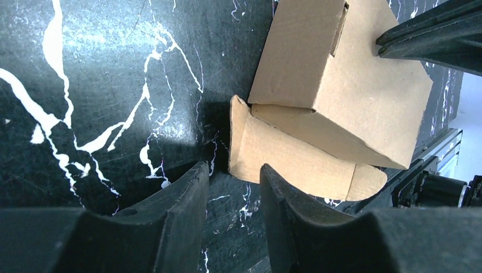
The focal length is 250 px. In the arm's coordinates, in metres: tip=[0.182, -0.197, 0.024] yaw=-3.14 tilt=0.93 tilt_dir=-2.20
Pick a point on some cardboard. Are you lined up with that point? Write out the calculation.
Cardboard: pixel (342, 96)
Where the gripper would land, going straight down: (220, 163)
Offset right in the picture: about 0.049 m
Offset up in the picture: about 0.043 m
Picture right, in the arm's axes = (cos(yaw), sin(yaw)) = (cos(-3.14), sin(-3.14)) = (-1.000, -0.002)
Picture up, in the arm's axes = (-sin(yaw), cos(yaw)) = (0.002, -1.000)
Move = offset right * picture right + offset up * picture up = 0.049 * (-1.000, -0.002) + 0.043 * (0.002, -1.000) = (-0.049, -0.043) m
Target = tip + move = (0.182, -0.197) + (-0.049, -0.043) = (0.133, -0.240) m
Length of the move = sqrt((-0.049)^2 + (-0.043)^2) = 0.065 m
Lined up (within 0.02 m)? 0.065 >= 0.02, so no
